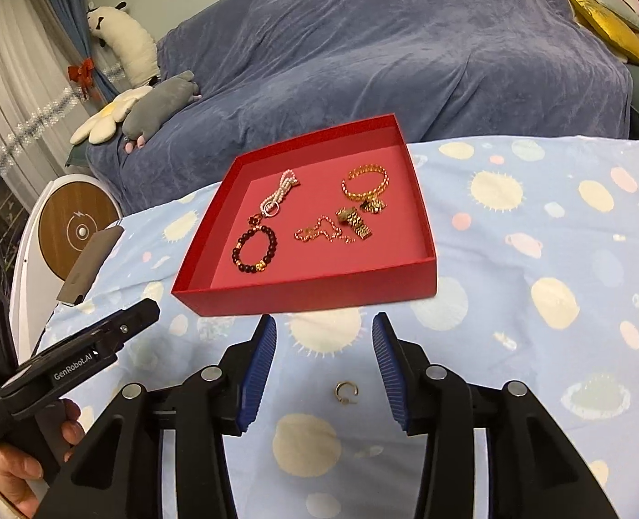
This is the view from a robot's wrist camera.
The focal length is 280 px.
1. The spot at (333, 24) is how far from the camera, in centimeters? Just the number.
80.5
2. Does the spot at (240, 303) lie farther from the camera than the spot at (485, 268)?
yes
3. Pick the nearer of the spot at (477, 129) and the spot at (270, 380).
spot at (270, 380)
